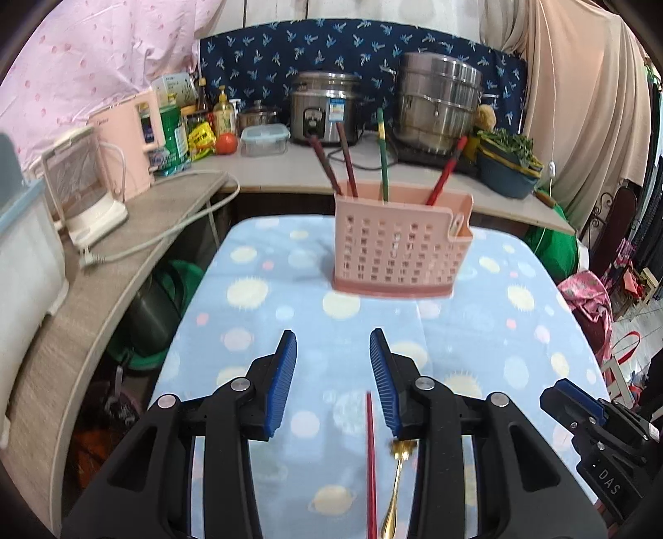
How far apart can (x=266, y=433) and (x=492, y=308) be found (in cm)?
38.5

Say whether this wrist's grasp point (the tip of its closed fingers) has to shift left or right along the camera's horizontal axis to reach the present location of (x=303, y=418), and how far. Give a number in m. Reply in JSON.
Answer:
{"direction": "left", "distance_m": 0.030}

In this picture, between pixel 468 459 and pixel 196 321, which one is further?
pixel 196 321

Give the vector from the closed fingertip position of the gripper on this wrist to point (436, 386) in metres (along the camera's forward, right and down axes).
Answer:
(-0.057, 0.035, 0.005)

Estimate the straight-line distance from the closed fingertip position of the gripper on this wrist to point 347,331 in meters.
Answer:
0.190

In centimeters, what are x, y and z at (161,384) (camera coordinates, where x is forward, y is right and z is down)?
(23.5, -20.8, 14.1)

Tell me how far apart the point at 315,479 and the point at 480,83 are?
37.74 inches

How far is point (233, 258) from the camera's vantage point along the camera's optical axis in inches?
16.33

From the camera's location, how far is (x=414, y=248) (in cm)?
30.1

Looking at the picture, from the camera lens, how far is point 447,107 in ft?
1.823

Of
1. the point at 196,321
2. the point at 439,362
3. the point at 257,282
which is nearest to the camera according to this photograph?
the point at 439,362

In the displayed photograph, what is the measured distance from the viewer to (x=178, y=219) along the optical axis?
379 mm

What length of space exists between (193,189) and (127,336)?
0.357 m

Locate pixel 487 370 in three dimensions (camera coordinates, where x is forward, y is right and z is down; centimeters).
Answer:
(26.1, 19.8, 12.8)

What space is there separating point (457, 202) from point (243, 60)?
1.058 metres

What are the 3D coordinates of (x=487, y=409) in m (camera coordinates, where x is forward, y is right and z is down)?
(0.061, 0.050, 0.045)

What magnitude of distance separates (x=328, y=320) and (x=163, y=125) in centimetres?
65.7

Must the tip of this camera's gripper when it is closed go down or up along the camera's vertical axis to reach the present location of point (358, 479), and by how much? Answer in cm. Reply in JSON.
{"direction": "down", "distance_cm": 16.6}

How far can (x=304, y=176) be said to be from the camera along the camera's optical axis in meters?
0.588

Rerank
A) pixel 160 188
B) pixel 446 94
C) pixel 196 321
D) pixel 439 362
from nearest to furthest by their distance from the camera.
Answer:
pixel 439 362 < pixel 196 321 < pixel 160 188 < pixel 446 94

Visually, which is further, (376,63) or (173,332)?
(376,63)

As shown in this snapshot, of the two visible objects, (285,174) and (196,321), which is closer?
(196,321)

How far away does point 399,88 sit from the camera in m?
0.620

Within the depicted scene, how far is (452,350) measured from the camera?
0.288m

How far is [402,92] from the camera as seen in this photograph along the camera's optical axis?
0.609 meters

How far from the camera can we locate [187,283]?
1.942 ft

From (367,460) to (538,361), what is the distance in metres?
0.275
